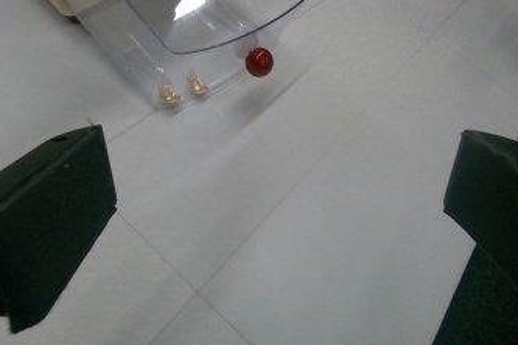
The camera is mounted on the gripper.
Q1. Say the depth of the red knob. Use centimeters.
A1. 19.8 centimeters

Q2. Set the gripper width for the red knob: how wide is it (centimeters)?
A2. 1.7 centimeters

